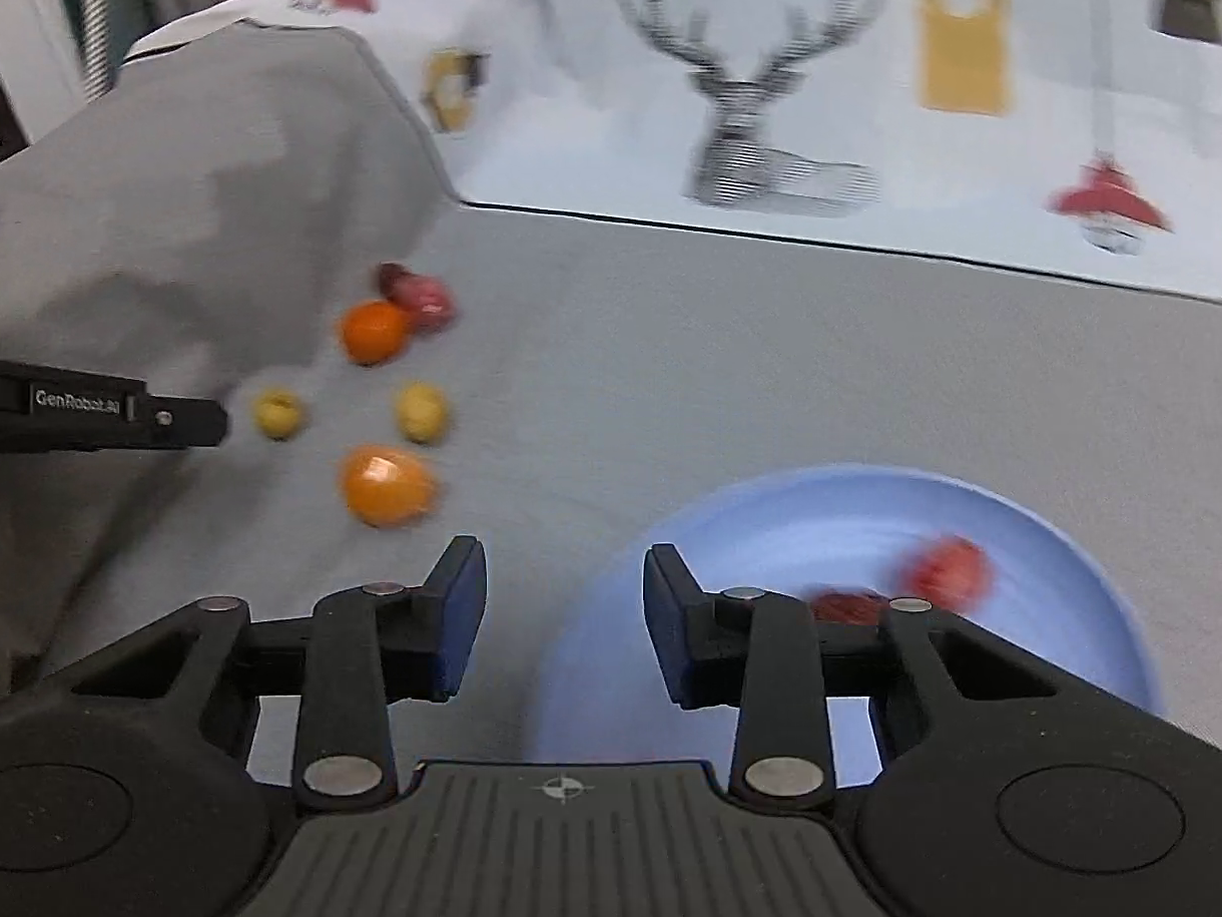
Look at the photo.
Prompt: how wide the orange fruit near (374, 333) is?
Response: ~1.5 inches

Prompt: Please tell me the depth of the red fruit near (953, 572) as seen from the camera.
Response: ~8.4 inches

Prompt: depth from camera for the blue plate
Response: ~10.2 inches

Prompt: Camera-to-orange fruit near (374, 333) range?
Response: ~15.5 inches

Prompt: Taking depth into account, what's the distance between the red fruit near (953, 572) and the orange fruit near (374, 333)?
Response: ~12.0 inches

